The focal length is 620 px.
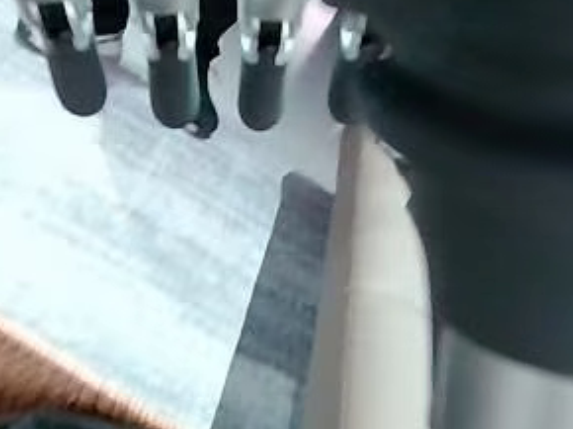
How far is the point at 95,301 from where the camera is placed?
79.0 centimetres

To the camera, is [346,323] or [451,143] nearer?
[451,143]

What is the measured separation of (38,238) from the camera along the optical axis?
81.8 centimetres

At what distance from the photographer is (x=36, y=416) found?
1.132 feet

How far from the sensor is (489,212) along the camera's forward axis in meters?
0.071

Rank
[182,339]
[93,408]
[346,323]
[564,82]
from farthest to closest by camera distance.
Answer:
[182,339] > [346,323] > [93,408] > [564,82]

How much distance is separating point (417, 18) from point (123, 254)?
86.6 cm

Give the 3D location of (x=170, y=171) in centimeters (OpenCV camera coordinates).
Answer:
(-21.0, -7.7, 114.4)

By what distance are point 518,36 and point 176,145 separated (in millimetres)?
1190

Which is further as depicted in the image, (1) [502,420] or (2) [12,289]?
(2) [12,289]

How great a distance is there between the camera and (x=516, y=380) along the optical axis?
80mm

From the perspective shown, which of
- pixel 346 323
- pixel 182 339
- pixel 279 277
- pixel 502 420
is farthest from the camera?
pixel 279 277

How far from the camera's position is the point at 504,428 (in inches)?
3.27

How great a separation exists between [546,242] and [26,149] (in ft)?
3.208

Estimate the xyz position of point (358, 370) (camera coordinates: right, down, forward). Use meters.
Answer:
(0.072, 0.154, 0.601)

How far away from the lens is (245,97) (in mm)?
189

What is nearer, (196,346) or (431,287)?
(431,287)

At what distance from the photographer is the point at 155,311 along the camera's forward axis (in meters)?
0.840

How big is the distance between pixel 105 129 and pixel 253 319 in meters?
0.446

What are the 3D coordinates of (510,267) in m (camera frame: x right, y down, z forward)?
(0.026, 0.006, 0.073)

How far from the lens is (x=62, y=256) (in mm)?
817

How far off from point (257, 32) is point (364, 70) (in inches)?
3.45

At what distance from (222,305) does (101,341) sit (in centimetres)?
23.4
